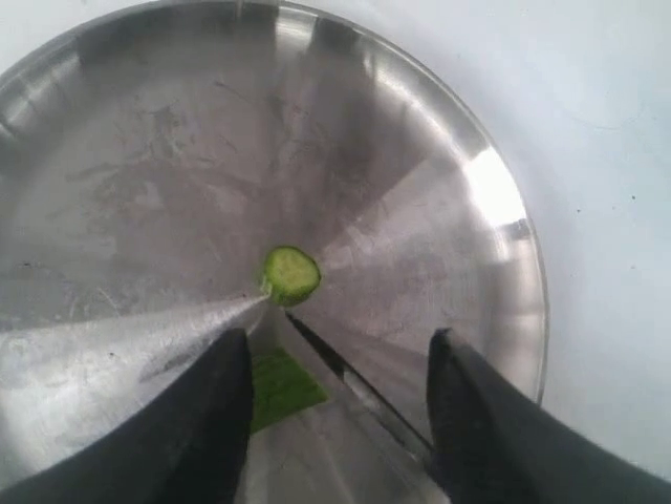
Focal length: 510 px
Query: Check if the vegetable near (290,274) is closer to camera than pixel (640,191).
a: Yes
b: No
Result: a
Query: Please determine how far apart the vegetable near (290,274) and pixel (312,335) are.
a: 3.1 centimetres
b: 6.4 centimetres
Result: a
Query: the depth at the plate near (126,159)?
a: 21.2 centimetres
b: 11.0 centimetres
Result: a
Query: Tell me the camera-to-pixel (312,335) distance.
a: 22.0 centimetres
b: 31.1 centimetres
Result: a
